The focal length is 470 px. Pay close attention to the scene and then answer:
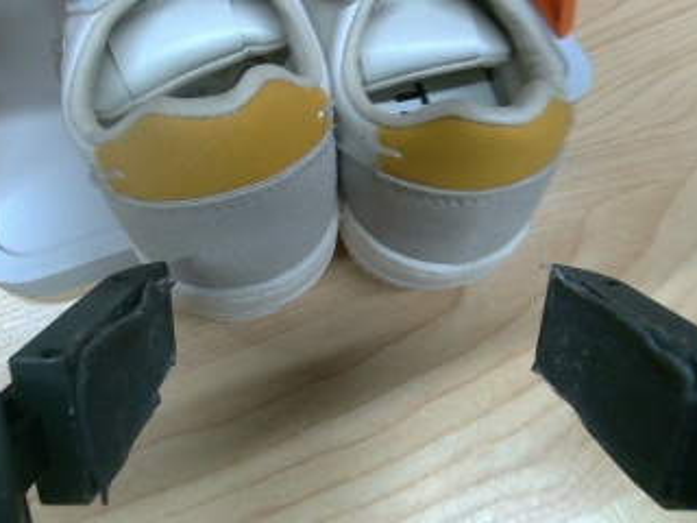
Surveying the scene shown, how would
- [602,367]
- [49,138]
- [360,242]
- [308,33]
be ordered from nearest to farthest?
[602,367], [308,33], [360,242], [49,138]

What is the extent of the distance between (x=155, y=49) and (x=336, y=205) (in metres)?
0.059

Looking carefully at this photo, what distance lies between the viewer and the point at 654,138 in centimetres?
20.5

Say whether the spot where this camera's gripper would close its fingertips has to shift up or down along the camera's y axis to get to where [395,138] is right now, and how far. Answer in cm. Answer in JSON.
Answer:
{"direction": "up", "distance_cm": 3.4}

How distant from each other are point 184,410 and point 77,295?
2.08 inches

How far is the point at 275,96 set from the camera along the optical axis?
8.8cm

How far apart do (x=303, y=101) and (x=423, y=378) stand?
0.319 feet

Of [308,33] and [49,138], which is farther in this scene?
[49,138]

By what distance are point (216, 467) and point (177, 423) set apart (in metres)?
0.018

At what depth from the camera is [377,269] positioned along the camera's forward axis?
14.3 centimetres

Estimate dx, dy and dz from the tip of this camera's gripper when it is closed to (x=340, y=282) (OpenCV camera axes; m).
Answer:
(-0.004, 0.000, 0.049)

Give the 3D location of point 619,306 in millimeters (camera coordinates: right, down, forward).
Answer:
(44, 7, 80)

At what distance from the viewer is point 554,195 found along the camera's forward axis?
0.188 m

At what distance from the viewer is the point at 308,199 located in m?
0.113

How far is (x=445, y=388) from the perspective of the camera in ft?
0.508

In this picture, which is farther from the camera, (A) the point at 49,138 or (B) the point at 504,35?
(A) the point at 49,138

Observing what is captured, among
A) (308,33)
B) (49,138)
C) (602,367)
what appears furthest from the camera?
(49,138)

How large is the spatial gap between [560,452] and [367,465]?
0.061 m

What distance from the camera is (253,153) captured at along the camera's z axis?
96 mm

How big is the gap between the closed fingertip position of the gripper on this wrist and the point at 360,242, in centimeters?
2.8

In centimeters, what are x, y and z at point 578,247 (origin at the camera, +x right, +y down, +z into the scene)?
(8.4, -0.5, 18.1)

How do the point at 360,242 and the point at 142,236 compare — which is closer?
the point at 142,236

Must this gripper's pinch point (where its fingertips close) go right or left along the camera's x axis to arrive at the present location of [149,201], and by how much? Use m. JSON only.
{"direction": "left", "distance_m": 0.044}

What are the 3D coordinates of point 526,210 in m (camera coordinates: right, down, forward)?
(0.044, -0.013, 0.122)

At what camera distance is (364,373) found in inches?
6.02

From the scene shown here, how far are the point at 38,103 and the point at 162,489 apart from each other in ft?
0.462

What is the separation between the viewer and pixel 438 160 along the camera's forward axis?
0.104 meters
